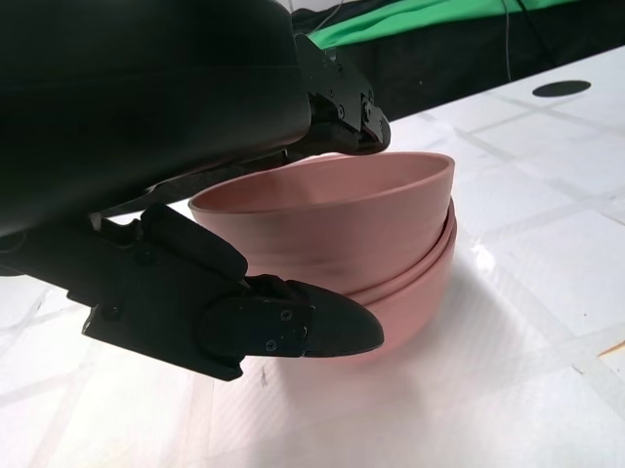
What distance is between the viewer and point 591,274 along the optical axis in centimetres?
21.2

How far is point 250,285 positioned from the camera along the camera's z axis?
0.356ft

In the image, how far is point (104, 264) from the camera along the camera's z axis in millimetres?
80

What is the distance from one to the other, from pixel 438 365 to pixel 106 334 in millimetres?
155

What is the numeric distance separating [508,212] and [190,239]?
25.6 cm

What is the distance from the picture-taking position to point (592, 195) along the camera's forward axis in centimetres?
27.4

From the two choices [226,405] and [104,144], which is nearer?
[104,144]

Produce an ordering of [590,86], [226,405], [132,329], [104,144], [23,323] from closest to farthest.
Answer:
[104,144] < [132,329] < [226,405] < [23,323] < [590,86]

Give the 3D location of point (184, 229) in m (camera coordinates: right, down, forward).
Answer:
(-0.033, -0.001, 0.095)

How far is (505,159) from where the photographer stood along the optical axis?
1.171ft

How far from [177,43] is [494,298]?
206 millimetres

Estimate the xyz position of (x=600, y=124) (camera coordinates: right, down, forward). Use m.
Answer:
(0.272, -0.106, 0.369)

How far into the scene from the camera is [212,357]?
9.5cm

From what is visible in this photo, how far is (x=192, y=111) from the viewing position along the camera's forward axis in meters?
0.069

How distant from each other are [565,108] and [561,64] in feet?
1.303

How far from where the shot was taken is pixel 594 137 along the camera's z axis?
34.8 cm

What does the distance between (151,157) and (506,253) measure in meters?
0.234

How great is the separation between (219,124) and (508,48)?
2.557 feet

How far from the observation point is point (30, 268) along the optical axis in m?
0.074

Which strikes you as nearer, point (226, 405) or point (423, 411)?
point (423, 411)

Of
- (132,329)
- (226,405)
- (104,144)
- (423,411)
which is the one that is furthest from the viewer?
(226,405)

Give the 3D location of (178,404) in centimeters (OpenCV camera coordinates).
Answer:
(-7.5, 9.2, 20.8)

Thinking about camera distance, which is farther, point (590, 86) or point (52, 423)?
point (590, 86)
